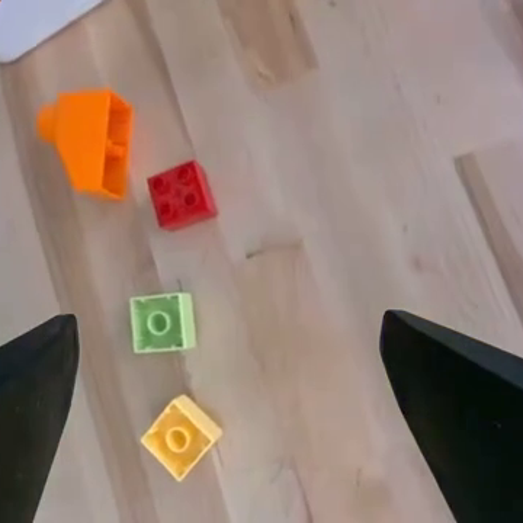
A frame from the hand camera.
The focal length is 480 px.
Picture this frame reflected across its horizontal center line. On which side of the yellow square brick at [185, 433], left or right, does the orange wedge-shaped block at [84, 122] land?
left
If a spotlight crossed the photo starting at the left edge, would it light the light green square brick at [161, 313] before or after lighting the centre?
before
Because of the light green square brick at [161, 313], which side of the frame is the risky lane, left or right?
left
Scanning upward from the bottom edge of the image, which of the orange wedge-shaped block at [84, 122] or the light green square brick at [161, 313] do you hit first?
the light green square brick
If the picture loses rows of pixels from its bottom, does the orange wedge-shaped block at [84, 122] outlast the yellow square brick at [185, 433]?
yes
